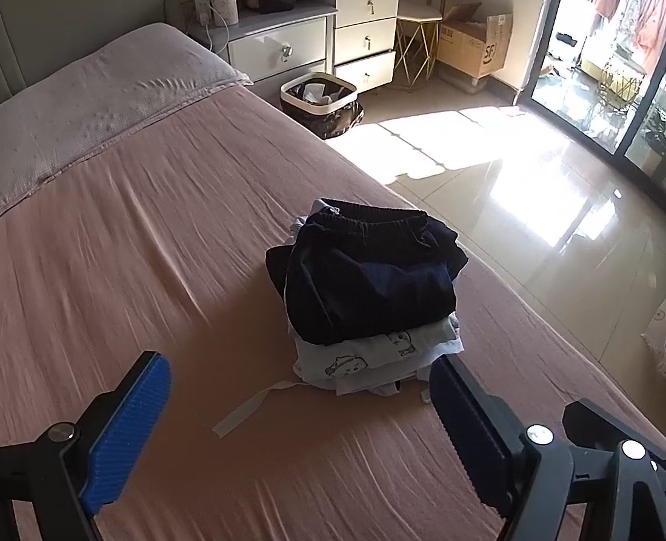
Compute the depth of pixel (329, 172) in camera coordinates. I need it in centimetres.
60.9 centimetres
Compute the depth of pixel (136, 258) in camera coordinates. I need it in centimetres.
50.6 centimetres
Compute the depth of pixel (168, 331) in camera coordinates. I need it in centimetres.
45.0 centimetres
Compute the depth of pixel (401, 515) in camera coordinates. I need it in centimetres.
34.3 centimetres
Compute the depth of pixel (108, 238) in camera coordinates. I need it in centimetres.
52.5 centimetres
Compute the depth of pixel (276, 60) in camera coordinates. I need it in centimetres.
105.3 centimetres
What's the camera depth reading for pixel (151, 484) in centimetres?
34.4 centimetres
